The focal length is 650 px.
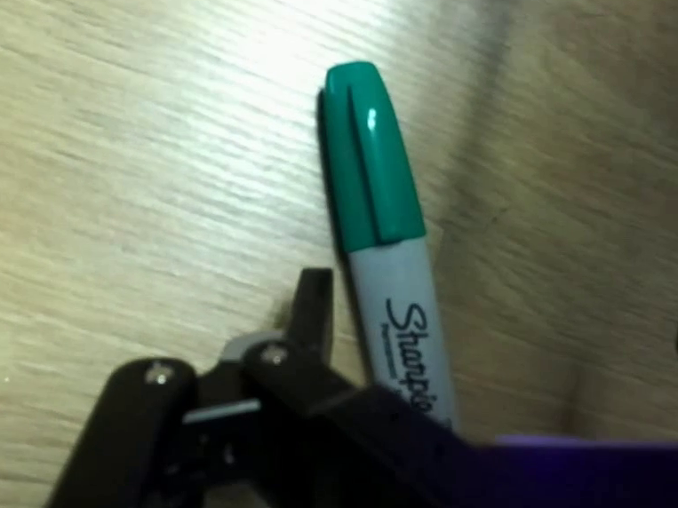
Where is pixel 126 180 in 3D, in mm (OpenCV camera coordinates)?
(-59, -21, 185)

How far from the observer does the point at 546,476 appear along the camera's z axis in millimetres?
91

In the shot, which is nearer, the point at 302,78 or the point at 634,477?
the point at 634,477

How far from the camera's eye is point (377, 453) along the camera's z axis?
8.8 cm

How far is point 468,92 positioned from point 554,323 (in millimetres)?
79

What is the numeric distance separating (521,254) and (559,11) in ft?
0.273

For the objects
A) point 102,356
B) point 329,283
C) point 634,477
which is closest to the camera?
point 634,477

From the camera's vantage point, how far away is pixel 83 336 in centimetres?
18.1

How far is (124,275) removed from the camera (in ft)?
0.602

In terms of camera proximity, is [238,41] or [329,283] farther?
[238,41]

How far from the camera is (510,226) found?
20.4cm

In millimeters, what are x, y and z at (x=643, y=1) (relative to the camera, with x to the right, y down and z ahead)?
(105, -87, 218)

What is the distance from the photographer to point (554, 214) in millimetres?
207

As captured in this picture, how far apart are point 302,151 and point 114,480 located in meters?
0.121

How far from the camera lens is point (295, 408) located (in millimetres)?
104

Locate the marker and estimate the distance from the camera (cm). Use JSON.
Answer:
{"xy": [386, 247], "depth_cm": 18.5}

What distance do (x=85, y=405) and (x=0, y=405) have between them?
2.1 centimetres

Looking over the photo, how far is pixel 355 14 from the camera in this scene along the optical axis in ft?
0.657
